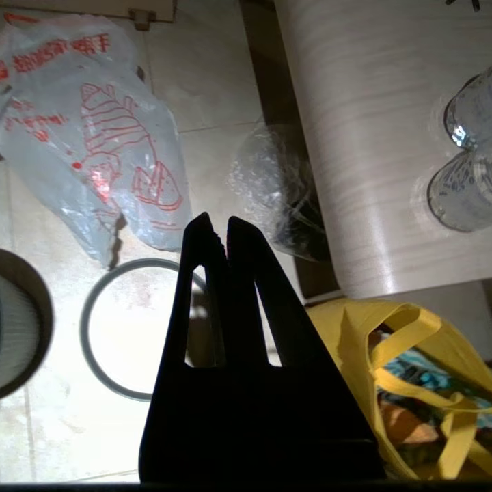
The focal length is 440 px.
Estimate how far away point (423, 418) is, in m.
0.591
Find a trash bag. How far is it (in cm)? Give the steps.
Pixel: (65, 111)
Opposite edges: (36, 196), (144, 84)
Span in pixels = sqrt((144 - 36)**2 + (196 - 84)**2) = 156 px
Actual span ~ 27.1 cm
Depth = focal length * actual span / span in pixels = 440 * 27.1 / 156 = 76.4 cm
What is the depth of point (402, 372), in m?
0.626
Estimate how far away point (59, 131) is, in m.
0.762
